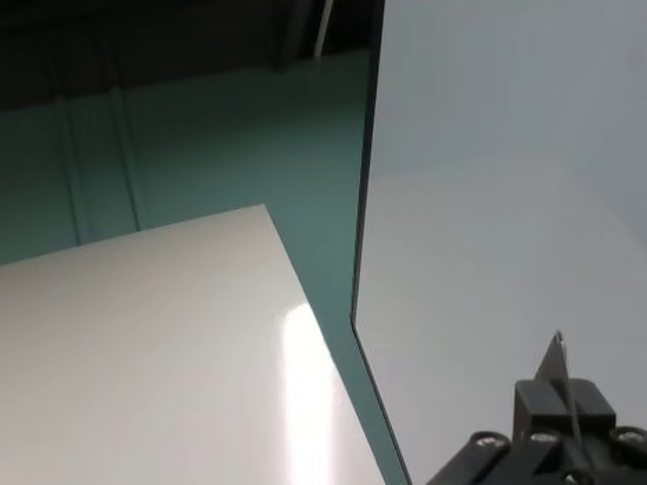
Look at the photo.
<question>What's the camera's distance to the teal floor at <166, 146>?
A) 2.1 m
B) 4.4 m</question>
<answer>A</answer>
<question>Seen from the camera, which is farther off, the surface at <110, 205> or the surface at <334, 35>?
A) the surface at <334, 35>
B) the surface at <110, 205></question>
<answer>A</answer>
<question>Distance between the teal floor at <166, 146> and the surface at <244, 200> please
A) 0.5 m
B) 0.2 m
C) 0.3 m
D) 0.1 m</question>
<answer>C</answer>
